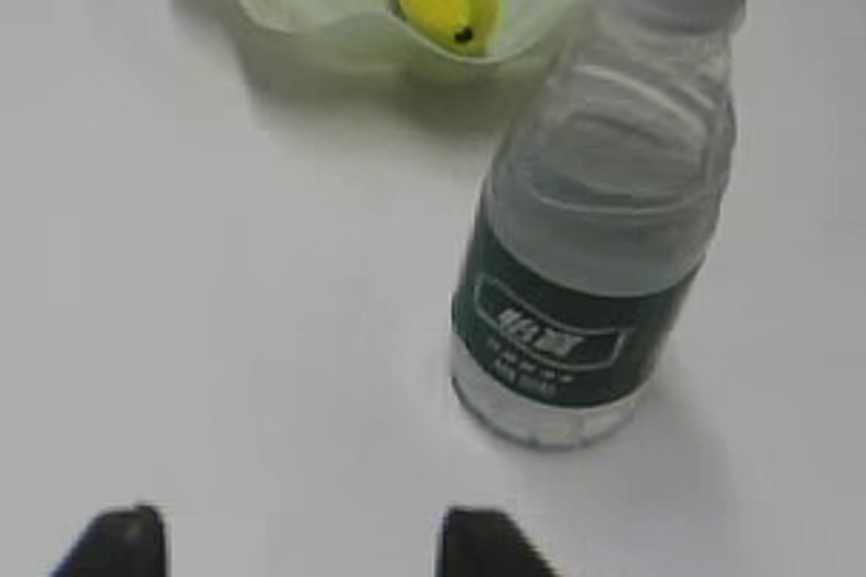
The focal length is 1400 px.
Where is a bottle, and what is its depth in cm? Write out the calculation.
Pixel: (613, 169)
Opposite edges: (517, 125), (717, 217)
Size in pixels = sqrt((717 - 517)**2 + (217 - 125)**2) = 220 px
Physical size ~ 5.3 cm
Distance from the camera = focal length * physical size / size in pixels = 1400 * 5.3 / 220 = 33.7 cm
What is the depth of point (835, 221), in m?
0.477
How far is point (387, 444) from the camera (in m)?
0.411
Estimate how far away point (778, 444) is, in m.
0.417
